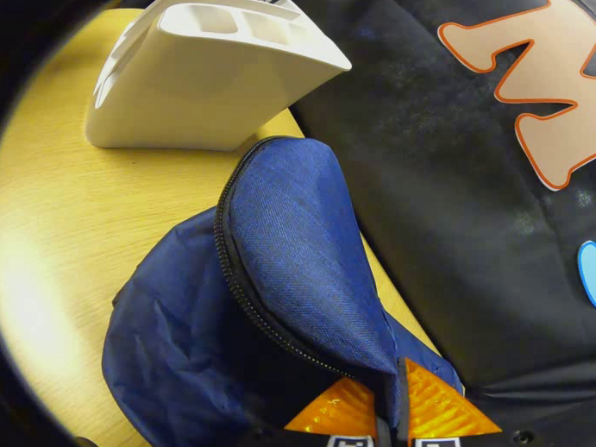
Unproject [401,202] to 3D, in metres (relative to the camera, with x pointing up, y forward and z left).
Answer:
(0.044, 0.457, -0.179)

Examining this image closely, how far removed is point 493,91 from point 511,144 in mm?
106

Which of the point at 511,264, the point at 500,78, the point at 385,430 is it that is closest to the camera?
the point at 385,430

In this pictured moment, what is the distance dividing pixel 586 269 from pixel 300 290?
1.648 ft

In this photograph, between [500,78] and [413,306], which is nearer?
[500,78]

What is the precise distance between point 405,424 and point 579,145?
0.466m

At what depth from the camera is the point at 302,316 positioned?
9.8 centimetres

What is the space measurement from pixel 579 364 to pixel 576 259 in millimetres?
305

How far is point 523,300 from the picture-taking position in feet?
1.135

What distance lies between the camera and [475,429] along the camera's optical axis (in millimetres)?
51

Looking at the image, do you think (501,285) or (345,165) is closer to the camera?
(501,285)

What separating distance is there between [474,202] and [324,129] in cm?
33.0

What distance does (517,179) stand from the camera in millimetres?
321

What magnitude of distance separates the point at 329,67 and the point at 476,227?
0.356 metres

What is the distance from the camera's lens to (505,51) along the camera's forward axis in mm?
264

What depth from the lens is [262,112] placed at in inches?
11.65

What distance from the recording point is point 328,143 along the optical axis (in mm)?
531

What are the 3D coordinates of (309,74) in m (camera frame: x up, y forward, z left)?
(0.171, 0.248, 0.003)

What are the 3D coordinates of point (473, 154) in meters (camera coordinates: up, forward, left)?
(0.134, 0.359, -0.267)

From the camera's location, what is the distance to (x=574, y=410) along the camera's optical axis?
0.850ft

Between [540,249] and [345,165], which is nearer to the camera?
[540,249]

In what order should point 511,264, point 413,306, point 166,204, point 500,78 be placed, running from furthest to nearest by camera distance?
1. point 413,306
2. point 511,264
3. point 500,78
4. point 166,204

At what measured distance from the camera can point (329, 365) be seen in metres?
0.098
